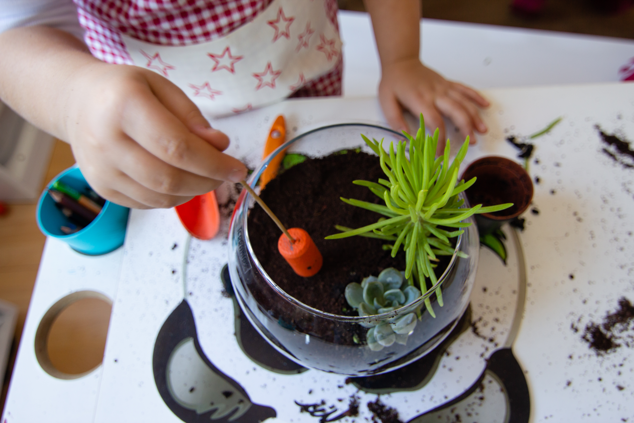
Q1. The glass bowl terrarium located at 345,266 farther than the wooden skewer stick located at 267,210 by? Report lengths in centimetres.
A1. 4.4

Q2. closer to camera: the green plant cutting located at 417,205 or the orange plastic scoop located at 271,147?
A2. green plant cutting

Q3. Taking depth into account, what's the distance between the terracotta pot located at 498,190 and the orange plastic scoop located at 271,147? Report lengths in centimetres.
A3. 20.6

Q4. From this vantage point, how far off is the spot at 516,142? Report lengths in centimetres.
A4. 42.9

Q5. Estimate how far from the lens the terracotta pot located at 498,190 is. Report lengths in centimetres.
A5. 37.6

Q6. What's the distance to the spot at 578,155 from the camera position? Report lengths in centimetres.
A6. 42.1

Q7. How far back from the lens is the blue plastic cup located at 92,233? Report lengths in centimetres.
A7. 38.8

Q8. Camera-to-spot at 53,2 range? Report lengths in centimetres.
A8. 38.3

